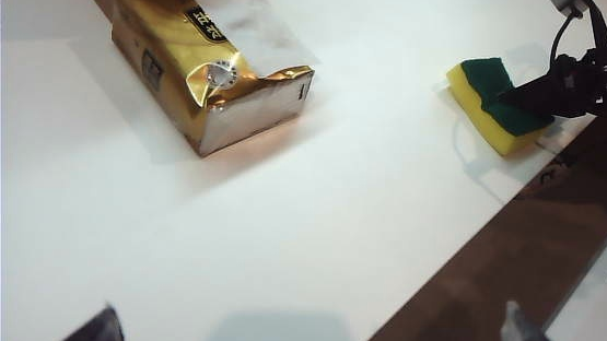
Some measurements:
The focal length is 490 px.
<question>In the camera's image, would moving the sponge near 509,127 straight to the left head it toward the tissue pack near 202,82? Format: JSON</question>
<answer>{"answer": "yes"}</answer>
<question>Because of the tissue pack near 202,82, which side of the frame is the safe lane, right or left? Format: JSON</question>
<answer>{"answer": "right"}</answer>
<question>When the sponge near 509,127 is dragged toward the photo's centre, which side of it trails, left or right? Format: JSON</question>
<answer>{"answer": "right"}</answer>
